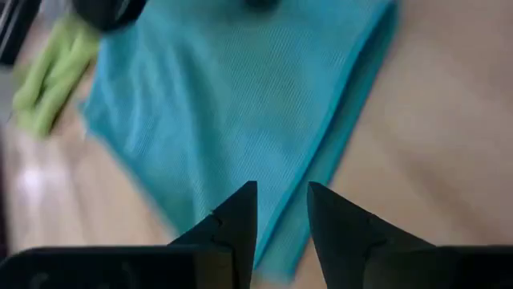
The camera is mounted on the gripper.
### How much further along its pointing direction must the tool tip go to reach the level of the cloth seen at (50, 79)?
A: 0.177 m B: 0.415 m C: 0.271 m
C

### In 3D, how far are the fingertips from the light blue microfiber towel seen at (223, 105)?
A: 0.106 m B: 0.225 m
A

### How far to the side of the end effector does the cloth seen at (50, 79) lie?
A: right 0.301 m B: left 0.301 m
B

